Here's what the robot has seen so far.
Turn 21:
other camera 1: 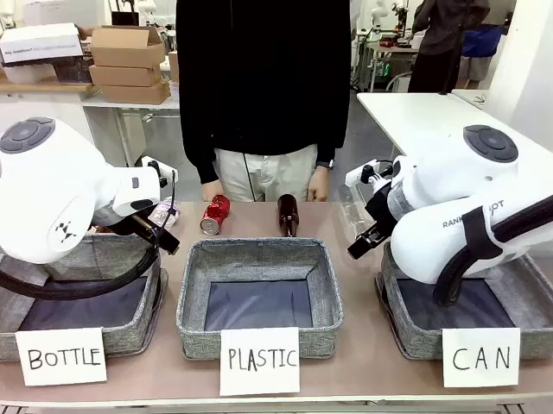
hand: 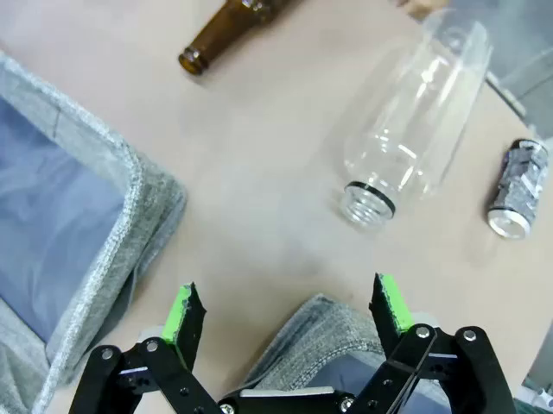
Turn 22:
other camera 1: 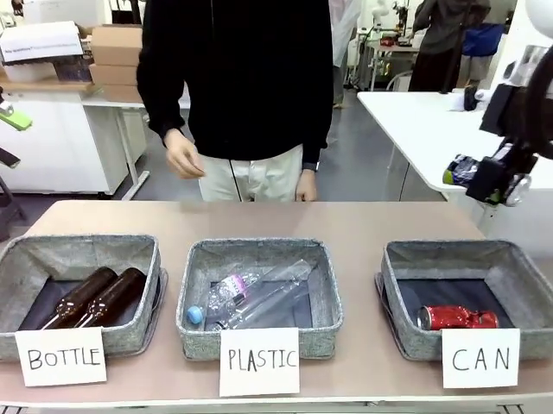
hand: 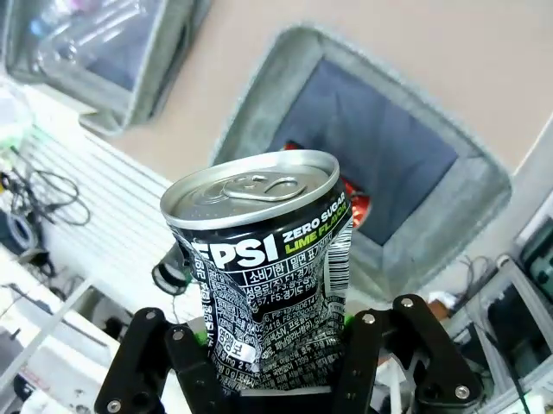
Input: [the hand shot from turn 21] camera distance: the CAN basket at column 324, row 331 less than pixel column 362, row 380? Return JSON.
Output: {"result": true}
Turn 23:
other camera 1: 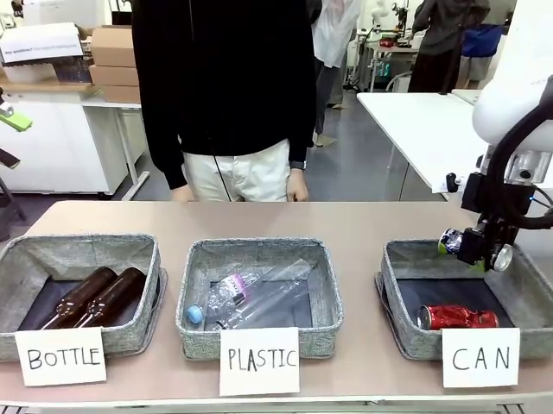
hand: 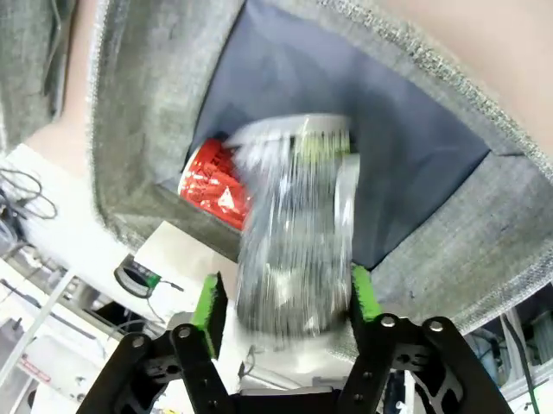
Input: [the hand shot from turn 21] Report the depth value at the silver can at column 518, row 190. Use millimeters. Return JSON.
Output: {"result_mm": 246}
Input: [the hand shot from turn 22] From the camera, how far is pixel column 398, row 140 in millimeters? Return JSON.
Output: {"result_mm": 351}
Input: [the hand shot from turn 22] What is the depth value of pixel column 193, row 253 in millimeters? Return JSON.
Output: {"result_mm": 102}
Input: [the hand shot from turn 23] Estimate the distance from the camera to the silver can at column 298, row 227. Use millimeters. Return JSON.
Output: {"result_mm": 141}
